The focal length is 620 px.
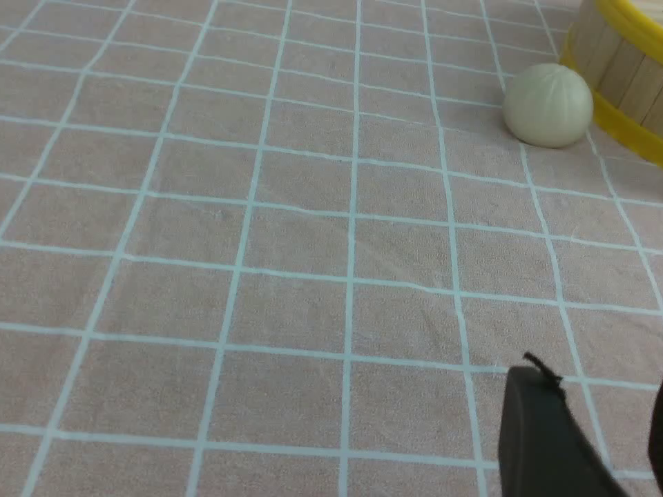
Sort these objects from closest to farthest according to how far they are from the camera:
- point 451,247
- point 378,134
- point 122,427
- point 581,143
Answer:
point 122,427, point 451,247, point 378,134, point 581,143

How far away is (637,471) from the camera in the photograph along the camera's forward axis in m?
0.222

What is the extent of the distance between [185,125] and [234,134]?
2.5cm

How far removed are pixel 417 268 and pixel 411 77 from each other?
6.46 inches

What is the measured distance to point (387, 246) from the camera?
28.5 centimetres

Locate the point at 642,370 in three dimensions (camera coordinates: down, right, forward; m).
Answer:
(0.051, 0.130, 0.255)

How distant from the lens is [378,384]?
0.234 metres

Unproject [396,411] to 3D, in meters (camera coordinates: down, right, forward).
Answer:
(0.060, 0.024, 0.226)

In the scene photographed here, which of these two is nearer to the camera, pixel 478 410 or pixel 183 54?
pixel 478 410

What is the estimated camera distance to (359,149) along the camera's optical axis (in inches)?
13.12

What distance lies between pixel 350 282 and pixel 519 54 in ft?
0.843

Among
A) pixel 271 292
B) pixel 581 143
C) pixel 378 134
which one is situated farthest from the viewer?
pixel 581 143

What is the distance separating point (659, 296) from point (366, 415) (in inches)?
6.24

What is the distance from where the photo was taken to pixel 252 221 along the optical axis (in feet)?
0.938

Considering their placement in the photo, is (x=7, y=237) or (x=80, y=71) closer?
(x=7, y=237)

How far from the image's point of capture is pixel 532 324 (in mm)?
264

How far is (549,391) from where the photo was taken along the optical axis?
101mm

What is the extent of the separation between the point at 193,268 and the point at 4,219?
0.266 ft

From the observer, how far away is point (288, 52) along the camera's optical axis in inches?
15.45

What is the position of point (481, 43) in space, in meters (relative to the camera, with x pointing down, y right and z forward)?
(-0.146, 0.106, 0.440)

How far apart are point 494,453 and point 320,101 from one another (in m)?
0.221

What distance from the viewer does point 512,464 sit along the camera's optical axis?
101 mm

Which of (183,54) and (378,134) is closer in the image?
(378,134)
